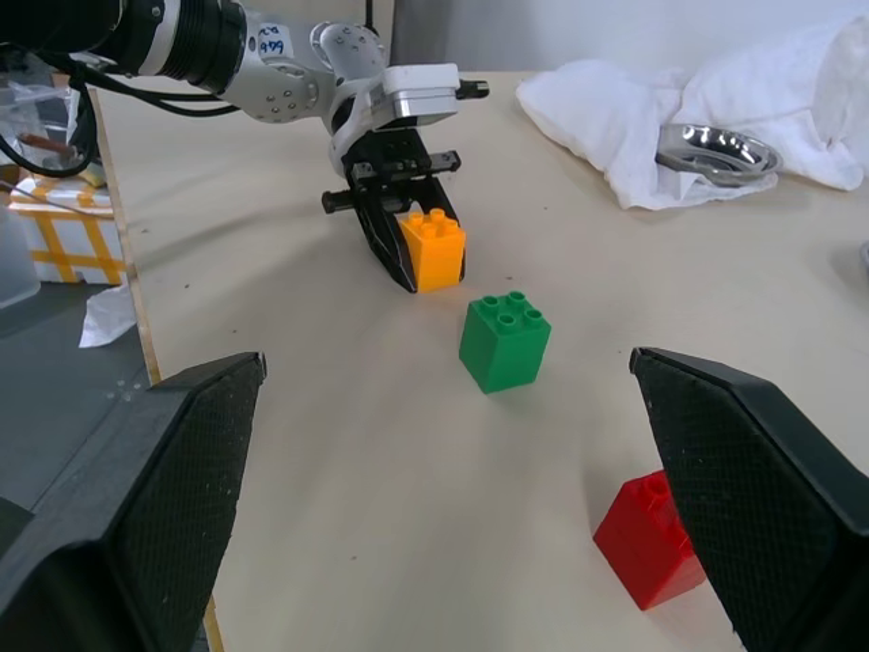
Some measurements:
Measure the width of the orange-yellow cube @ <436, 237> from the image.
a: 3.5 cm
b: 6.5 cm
a

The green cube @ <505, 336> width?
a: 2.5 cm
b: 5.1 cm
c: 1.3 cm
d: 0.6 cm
b

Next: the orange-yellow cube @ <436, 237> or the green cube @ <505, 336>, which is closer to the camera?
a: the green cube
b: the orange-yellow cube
a

